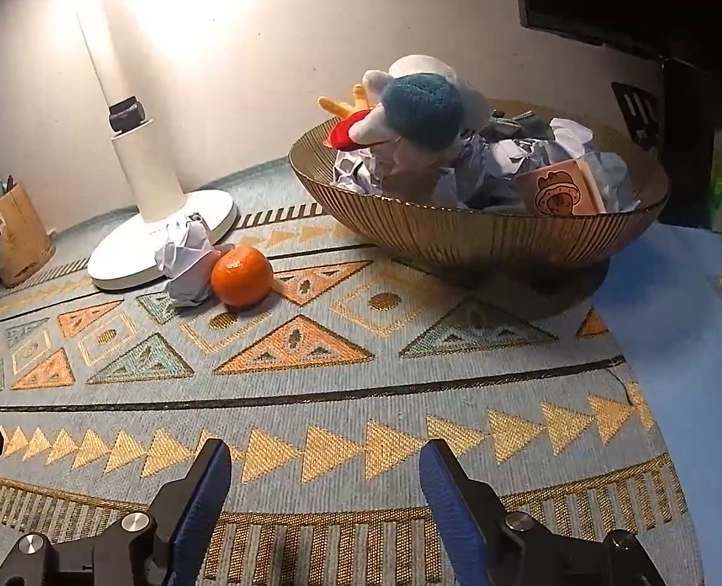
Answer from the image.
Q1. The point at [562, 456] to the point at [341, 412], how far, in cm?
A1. 10.1 cm

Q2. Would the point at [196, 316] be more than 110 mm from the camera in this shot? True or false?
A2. True

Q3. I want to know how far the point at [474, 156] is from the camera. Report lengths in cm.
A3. 22.0 cm

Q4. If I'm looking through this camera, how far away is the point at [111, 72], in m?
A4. 0.250 m

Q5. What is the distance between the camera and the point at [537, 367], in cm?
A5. 17.2 cm

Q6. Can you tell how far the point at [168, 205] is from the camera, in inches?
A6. 13.3 in

